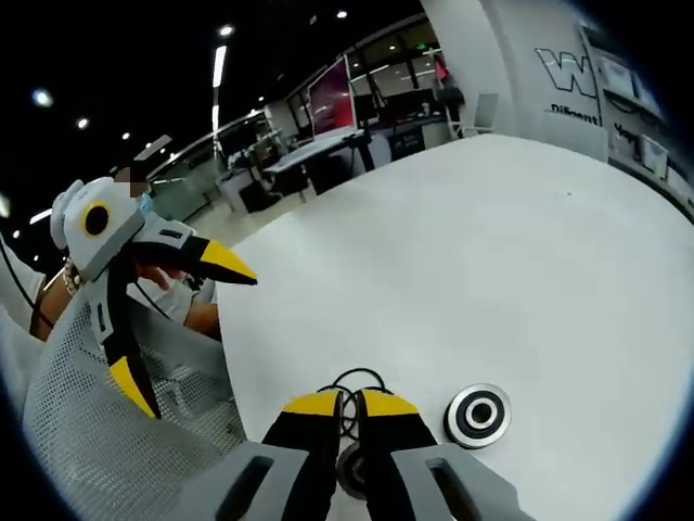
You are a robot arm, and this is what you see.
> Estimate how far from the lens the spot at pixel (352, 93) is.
It's 0.450 m away.
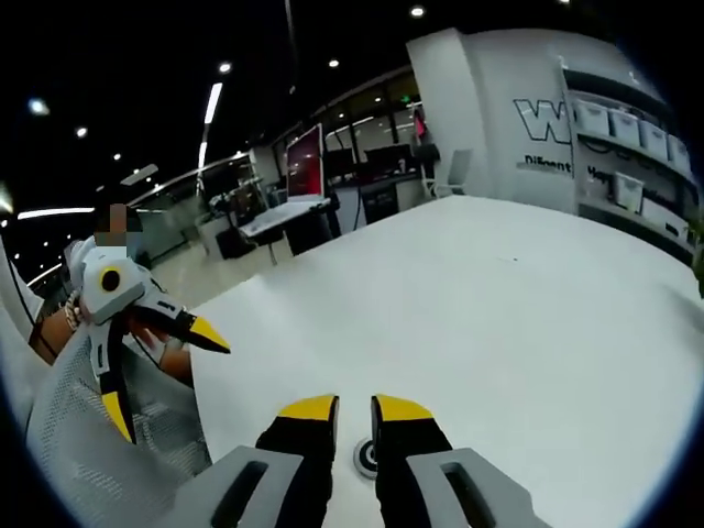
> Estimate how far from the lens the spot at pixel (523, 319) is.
It's 0.260 m away.
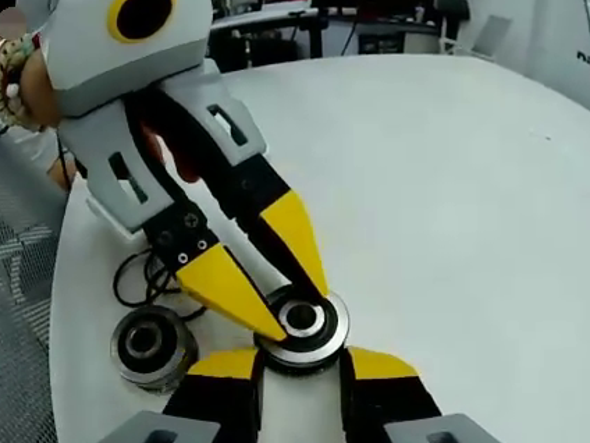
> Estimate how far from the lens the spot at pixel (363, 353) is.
It's 0.097 m away.
